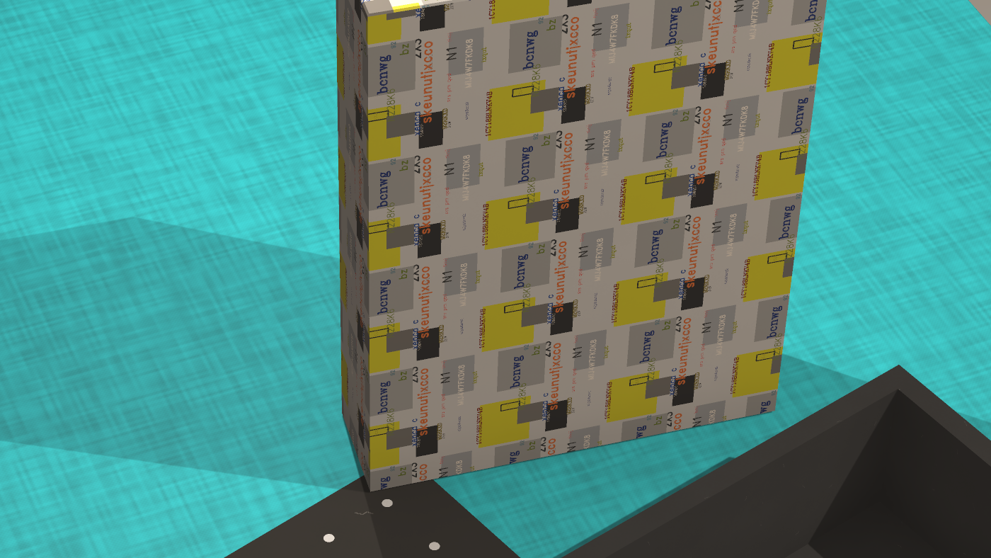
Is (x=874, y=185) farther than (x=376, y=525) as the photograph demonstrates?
Yes

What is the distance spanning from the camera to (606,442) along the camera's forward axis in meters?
1.384

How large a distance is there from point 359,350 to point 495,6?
0.202 meters

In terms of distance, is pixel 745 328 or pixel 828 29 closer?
pixel 745 328

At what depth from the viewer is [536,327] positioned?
131.9cm

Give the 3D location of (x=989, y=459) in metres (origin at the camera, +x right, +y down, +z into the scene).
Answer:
(0.210, 0.077, 1.282)

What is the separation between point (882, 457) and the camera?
133.8 centimetres

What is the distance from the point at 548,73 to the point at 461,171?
5.7cm

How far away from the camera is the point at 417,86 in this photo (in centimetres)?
120.5

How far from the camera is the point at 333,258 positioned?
1474mm

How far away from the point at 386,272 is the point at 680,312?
0.481 ft

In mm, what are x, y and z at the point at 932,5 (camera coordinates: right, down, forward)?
(236, -148, 1632)

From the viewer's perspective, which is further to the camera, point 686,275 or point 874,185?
point 874,185

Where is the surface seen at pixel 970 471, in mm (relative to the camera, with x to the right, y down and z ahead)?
(203, 82, 1293)

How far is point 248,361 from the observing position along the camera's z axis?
142.0cm

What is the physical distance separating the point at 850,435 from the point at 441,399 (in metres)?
0.180

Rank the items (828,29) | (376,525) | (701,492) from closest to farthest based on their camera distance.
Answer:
(701,492) → (376,525) → (828,29)

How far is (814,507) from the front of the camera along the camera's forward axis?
4.346ft

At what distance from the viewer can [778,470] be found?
50.62 inches

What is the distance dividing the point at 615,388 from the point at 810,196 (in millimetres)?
208

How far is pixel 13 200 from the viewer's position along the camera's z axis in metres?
1.499

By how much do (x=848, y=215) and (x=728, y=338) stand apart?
0.172 meters

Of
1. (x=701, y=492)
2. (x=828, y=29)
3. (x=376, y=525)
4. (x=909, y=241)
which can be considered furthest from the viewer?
(x=828, y=29)
